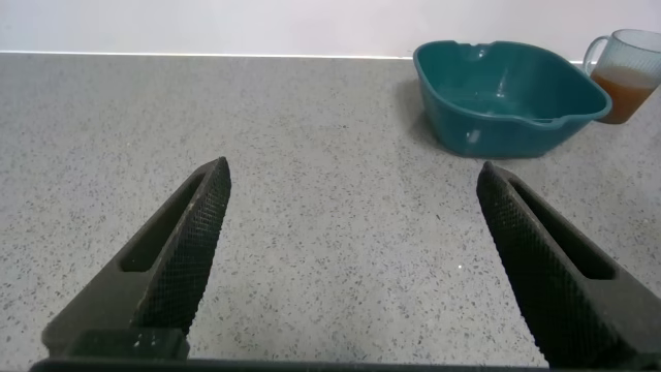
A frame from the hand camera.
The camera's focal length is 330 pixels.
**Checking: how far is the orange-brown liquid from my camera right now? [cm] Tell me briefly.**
Roughly 44.2 cm from the viewpoint.

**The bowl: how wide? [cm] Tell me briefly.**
Best guess: 20.6 cm.

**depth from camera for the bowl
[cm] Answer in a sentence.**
Its depth is about 50.6 cm.

